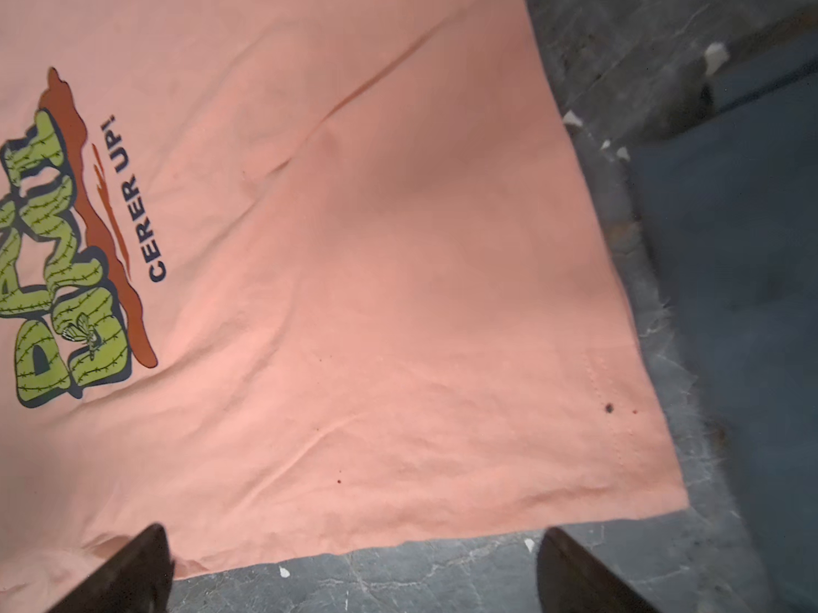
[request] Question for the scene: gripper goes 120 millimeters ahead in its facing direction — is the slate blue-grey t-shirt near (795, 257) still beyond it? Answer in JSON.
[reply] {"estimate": false}
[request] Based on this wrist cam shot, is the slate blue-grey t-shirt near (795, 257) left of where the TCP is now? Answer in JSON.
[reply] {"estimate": false}
